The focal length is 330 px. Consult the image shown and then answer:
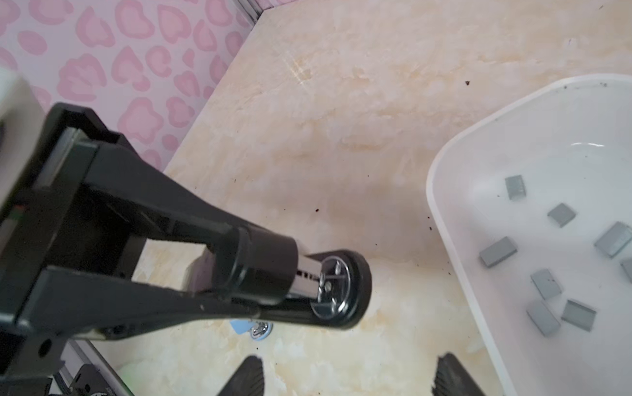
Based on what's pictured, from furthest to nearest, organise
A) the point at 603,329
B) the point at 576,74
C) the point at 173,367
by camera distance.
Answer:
1. the point at 173,367
2. the point at 576,74
3. the point at 603,329

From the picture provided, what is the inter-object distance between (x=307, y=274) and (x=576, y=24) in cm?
38.2

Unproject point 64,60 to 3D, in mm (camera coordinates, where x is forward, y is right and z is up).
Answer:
(617, -441, 230)

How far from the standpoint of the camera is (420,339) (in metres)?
0.27

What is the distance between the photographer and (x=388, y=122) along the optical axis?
1.309 feet

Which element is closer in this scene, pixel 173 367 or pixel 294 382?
pixel 294 382

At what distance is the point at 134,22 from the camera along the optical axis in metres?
0.68

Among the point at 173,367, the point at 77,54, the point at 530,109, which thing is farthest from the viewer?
the point at 77,54

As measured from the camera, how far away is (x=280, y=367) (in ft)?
1.09

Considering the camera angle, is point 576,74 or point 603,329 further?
point 576,74

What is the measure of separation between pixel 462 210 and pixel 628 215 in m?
0.12

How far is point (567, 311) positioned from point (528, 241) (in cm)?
5.3

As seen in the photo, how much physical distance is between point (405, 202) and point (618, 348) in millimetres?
192

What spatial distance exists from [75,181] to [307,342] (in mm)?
249

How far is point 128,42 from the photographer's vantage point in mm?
683

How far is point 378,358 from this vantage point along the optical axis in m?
0.28

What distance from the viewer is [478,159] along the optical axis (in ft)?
0.89

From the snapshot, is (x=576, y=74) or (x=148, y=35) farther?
(x=148, y=35)

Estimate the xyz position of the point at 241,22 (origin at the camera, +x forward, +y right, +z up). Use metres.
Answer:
(0.849, -0.186, 0.424)

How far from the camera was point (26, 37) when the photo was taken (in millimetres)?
579

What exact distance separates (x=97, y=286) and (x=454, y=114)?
13.49 inches

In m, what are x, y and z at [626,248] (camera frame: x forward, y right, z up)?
(0.211, 0.220, -0.033)

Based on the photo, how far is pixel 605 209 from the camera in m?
0.23
